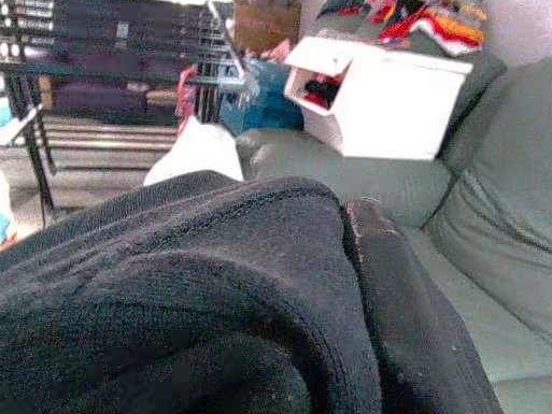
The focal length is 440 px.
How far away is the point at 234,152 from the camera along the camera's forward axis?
83.8 centimetres

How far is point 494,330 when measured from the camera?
2.801ft

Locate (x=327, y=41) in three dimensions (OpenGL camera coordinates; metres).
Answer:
(0.140, 0.449, -1.158)

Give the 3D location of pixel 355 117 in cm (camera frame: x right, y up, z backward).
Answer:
(20.5, 23.0, -110.8)

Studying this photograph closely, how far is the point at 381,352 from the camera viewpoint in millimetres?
64

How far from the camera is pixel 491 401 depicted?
6.8 cm

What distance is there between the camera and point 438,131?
1.224 meters

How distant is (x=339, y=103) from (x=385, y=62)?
153 mm

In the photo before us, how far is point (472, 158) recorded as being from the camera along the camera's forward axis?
112.5 cm

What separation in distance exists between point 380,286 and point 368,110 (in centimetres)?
109.5

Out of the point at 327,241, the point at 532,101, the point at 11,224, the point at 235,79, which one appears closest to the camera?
the point at 327,241

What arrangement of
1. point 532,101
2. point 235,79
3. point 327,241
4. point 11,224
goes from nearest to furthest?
point 327,241 → point 11,224 → point 235,79 → point 532,101

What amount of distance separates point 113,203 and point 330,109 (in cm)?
105.1

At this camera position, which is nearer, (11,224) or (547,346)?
(11,224)

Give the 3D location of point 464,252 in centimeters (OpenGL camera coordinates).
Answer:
(44.7, -10.8, -102.1)

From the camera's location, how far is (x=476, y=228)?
3.331 feet

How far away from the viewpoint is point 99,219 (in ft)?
0.299

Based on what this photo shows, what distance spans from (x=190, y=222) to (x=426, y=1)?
171.8cm

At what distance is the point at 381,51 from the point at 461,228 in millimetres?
476

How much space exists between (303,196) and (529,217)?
101.9 cm

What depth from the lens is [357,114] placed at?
1.104 meters

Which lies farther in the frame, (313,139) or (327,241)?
(313,139)

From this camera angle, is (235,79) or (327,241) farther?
(235,79)
